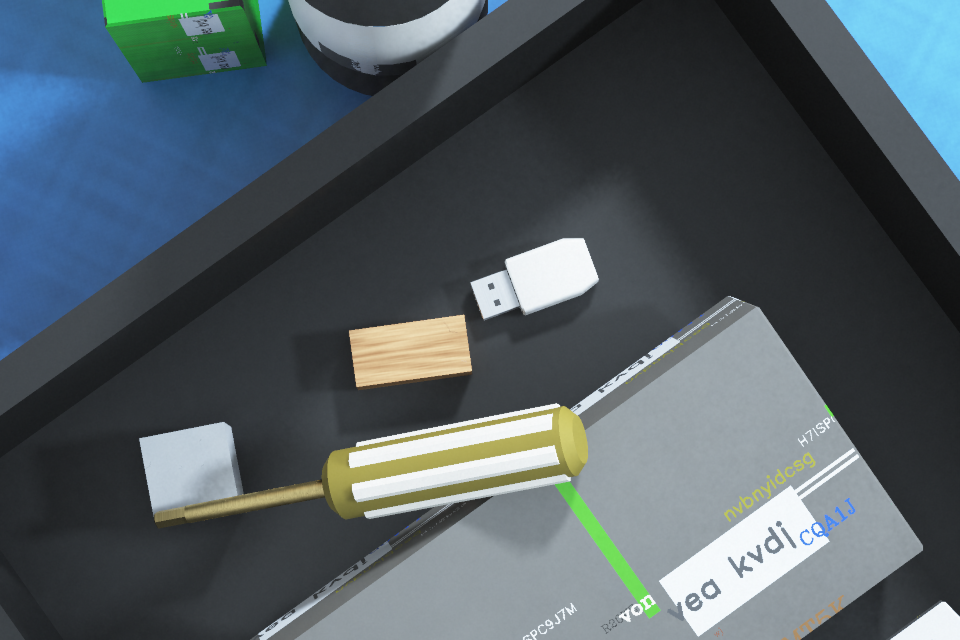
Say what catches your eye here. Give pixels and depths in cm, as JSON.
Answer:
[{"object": "cube", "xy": [191, 466], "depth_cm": 89.0}, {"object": "USB stick", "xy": [537, 279], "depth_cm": 91.0}]

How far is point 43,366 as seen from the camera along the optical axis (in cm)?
84.6

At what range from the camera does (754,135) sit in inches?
36.38

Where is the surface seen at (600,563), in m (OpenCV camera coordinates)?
(0.034, 0.070, 0.862)

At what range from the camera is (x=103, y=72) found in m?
0.930

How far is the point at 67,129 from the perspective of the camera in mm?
928

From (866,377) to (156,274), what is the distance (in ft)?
0.726

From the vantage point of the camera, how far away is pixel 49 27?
3.054ft

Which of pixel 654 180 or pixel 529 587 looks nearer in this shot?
pixel 529 587

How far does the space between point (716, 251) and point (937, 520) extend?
0.346 ft

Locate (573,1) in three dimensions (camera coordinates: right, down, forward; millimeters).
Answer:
(26, -90, 855)

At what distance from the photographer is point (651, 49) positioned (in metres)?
0.927

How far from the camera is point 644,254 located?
0.921 meters

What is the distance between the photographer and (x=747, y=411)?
0.864 m

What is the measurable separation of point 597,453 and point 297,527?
0.107m

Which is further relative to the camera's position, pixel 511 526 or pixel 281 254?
pixel 281 254

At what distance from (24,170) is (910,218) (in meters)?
0.270
